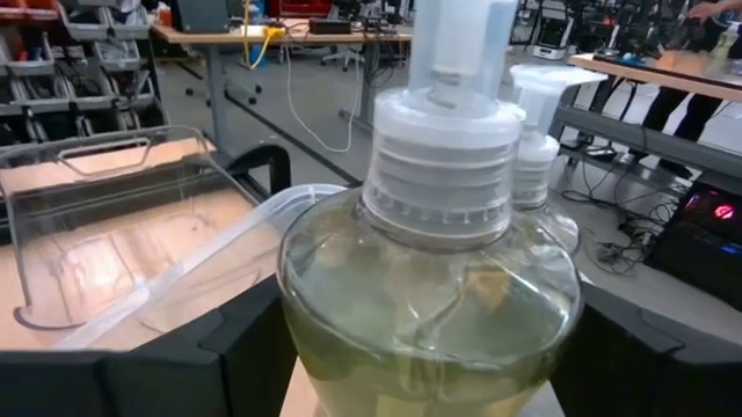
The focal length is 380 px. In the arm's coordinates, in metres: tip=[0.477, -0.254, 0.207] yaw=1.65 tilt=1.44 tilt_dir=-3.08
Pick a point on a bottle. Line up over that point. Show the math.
Bottle: pixel (431, 289)
Spot straight below the gripper: below the image
Error right in the image ~ 0.000 m
Error up in the image ~ -0.031 m (as if seen from straight overhead; perspective puts the point's pixel above the landing spot)
Image right, in the arm's axes = (cos(yaw), sin(yaw)) = (cos(1.65), sin(1.65)) = (-0.079, 0.997)
Image up, in the arm's axes = (-sin(yaw), cos(yaw)) = (-0.997, -0.079)
Move = error right * image right + error up * image up = 0.000 * (-0.079, 0.997) + (-0.031) * (-0.997, -0.079) = (0.031, 0.002) m
Goal = tip + move = (0.477, -0.254) + (0.031, 0.002) = (0.508, -0.252) m
Distance to move = sqrt(0.031**2 + 0.002**2) = 0.031 m
Lined up already (within 0.02 m)? 0.031 >= 0.02, so no
